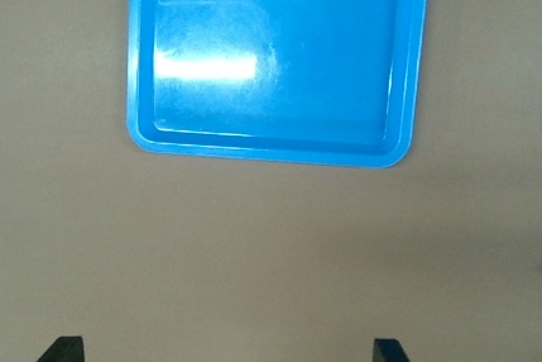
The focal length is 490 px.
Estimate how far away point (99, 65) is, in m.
0.60
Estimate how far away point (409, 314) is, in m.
0.62
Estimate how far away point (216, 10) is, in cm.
57.9
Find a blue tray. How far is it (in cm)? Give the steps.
Position in the image: (274, 48)
Opposite edges: (128, 34), (421, 48)
Span in pixels = sqrt((421 - 128)^2 + (48 - 34)^2) = 293 px
Physical span ≈ 33.3 cm
Depth = focal length * physical span / span in pixels = 490 * 33.3 / 293 = 55.7 cm
